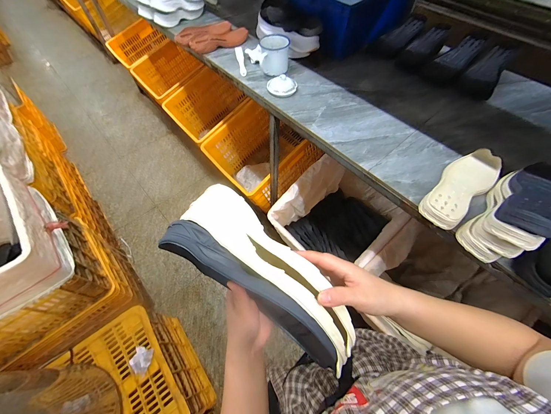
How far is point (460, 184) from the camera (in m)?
0.566
